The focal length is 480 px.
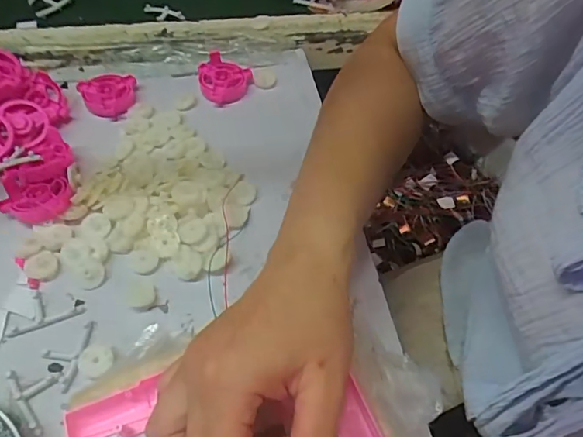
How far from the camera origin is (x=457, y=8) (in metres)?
0.29

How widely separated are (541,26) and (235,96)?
307 mm

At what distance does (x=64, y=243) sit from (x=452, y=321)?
32.6 centimetres

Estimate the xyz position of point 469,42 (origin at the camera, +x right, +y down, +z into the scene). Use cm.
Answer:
(10.9, -10.9, 29.6)

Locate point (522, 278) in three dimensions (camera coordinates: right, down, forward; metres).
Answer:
(0.132, 0.034, 0.275)

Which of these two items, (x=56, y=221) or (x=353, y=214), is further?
(x=56, y=221)

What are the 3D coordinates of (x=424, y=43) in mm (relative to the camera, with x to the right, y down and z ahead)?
(92, -120, 331)

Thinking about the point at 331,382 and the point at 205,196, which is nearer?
the point at 331,382

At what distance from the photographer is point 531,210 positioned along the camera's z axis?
0.898 feet

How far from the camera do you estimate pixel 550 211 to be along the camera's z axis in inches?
10.31

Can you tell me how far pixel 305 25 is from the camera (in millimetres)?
560

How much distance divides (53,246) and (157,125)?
0.15 m

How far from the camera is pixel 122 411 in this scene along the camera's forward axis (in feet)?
0.93

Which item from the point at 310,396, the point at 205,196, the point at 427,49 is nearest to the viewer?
the point at 310,396

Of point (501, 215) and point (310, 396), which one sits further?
point (501, 215)

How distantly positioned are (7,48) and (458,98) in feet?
1.46

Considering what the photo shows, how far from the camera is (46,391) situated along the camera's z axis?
1.044 feet

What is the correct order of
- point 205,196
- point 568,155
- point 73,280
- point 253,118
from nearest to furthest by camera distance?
point 568,155, point 73,280, point 205,196, point 253,118

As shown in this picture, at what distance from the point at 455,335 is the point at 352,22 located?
0.37 m

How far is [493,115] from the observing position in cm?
31.2

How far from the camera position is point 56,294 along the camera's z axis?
0.36m

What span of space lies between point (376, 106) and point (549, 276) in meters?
0.16

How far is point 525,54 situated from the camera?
265mm
